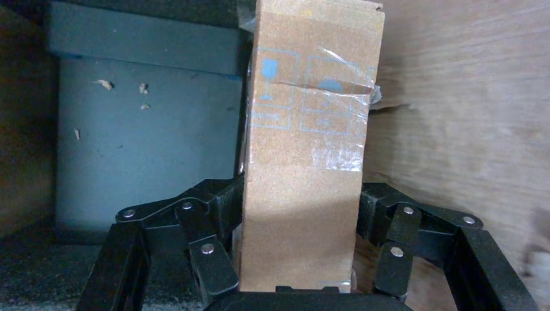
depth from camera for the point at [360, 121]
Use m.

0.136 metres

